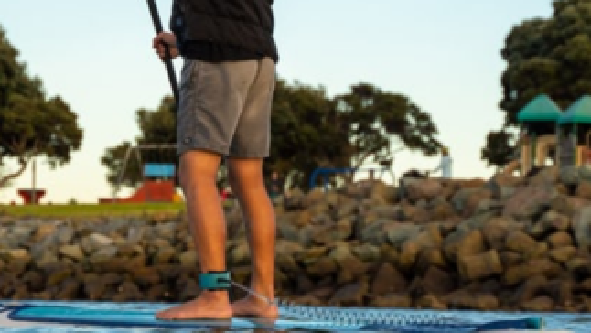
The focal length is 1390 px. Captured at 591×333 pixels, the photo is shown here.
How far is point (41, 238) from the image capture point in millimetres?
19629

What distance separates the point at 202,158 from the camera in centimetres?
638

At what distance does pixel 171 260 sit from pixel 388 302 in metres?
3.63

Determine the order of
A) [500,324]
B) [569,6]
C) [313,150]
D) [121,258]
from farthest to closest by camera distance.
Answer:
[313,150] > [569,6] > [121,258] > [500,324]

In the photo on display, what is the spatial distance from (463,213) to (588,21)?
93.6 ft

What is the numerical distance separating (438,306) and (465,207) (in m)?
5.32

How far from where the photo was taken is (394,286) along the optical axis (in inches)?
603

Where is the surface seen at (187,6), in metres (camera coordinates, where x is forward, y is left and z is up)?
(6.46, 0.50, 0.75)

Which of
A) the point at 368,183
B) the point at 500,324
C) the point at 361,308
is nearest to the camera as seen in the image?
the point at 500,324

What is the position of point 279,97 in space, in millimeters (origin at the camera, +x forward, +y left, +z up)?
(61987, 740, 3056)

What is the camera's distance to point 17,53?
47.9 m

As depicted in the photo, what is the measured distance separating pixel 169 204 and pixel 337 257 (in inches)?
851

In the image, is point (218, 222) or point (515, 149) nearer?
point (218, 222)

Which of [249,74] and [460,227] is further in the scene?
[460,227]

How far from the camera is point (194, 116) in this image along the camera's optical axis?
6401 mm

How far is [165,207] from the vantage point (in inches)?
1376

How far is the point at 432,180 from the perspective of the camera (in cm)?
2142

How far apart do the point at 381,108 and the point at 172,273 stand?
51.8 metres

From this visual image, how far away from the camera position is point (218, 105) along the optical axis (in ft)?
21.0

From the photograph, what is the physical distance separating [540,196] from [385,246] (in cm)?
302

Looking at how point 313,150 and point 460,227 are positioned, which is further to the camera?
point 313,150

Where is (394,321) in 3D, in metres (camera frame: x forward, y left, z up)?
(6.44, -0.45, -0.71)

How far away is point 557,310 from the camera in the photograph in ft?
45.0
